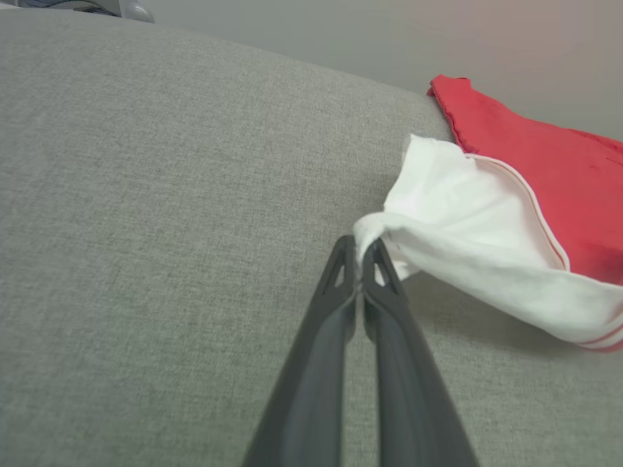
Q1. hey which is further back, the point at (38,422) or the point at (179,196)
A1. The point at (179,196)

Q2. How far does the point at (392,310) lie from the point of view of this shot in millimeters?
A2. 73 millimetres

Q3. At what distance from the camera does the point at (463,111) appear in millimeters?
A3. 280 millimetres

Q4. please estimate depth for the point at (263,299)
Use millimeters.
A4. 142 millimetres

